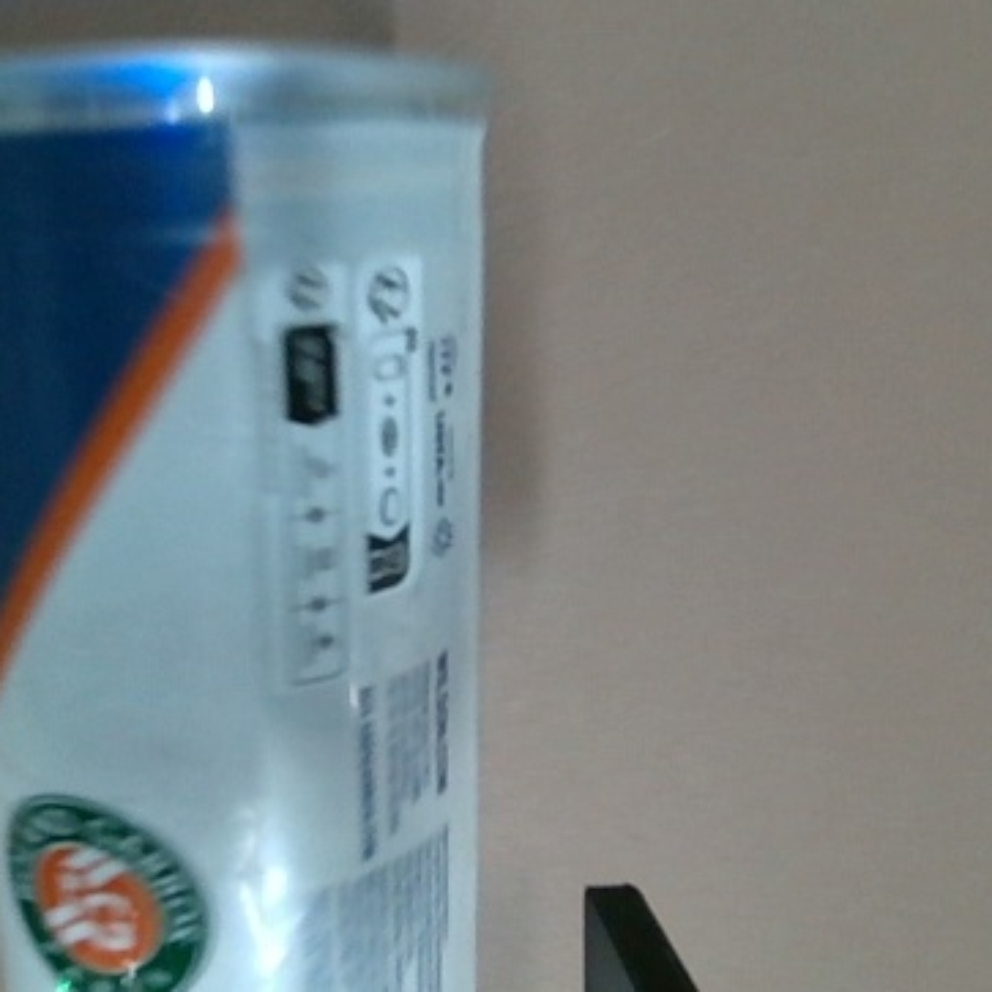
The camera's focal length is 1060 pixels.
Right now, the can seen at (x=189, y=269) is 10 cm from the gripper tips.
